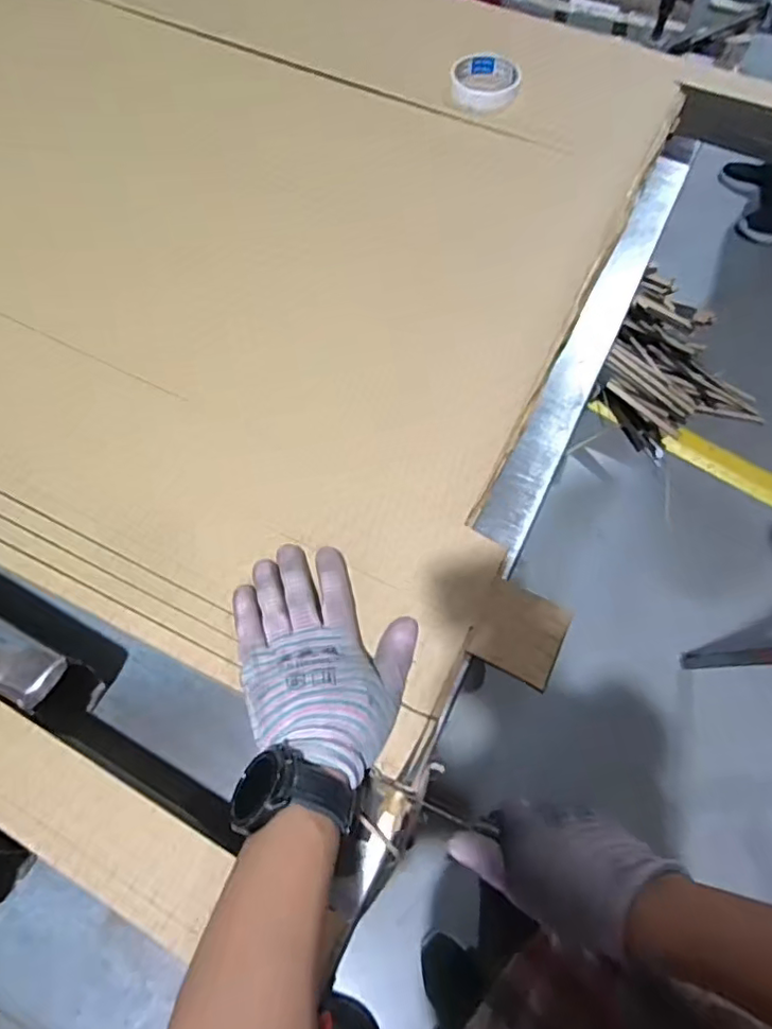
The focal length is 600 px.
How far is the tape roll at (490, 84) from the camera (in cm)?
75.6
